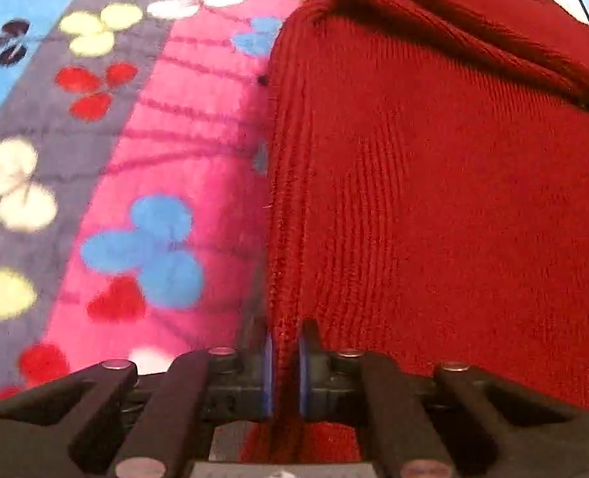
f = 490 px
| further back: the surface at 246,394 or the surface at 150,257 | the surface at 150,257 |
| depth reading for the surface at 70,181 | 288 mm |
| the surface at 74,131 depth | 301 mm |
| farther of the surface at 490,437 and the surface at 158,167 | the surface at 158,167 |
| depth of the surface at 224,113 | 337 mm |
